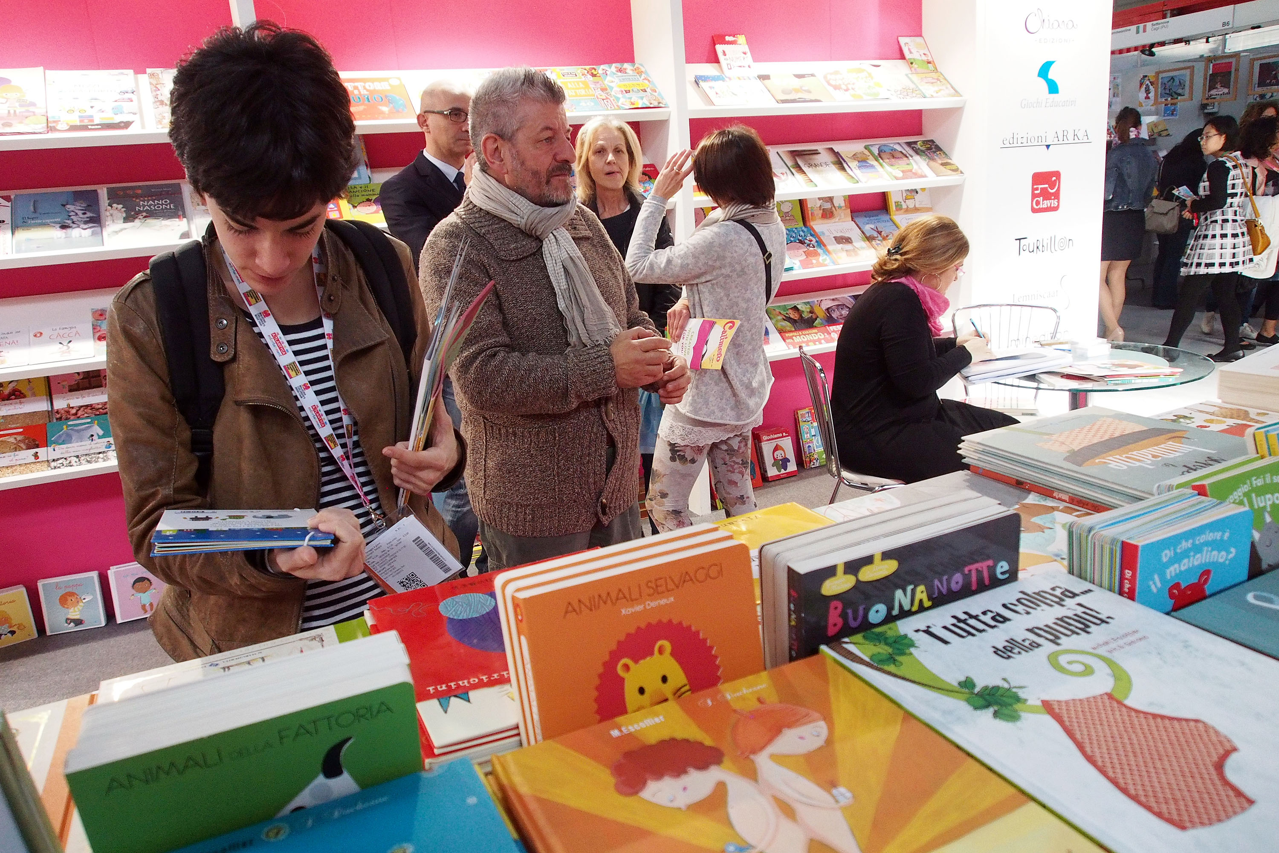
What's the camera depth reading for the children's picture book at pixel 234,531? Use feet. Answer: 4
